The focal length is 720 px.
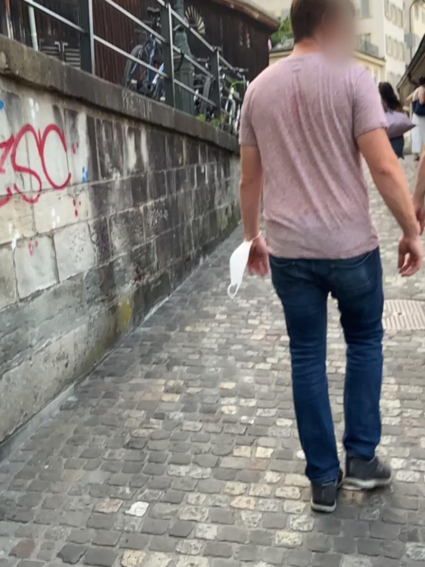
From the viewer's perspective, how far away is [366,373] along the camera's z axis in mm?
2635

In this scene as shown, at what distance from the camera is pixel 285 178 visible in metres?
2.50

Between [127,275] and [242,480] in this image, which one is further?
[127,275]

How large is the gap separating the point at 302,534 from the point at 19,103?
226 cm

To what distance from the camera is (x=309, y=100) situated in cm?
241

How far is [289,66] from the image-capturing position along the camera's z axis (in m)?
2.46

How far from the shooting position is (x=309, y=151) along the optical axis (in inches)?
95.8

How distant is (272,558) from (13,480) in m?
1.16

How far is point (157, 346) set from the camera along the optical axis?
14.9 feet

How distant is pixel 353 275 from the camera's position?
8.35ft

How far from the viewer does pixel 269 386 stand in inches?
152

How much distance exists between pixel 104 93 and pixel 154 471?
7.74 ft

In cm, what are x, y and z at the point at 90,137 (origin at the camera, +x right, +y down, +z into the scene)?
(-73, -87, 427)

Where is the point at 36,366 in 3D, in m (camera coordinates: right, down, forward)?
(-0.85, 0.40, 3.50)

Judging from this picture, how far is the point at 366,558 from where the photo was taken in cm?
241

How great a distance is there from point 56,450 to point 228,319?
1.98m

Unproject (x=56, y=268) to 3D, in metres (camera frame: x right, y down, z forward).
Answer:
(-0.81, -0.08, 3.74)

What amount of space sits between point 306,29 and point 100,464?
193 centimetres

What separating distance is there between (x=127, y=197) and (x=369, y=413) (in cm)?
271
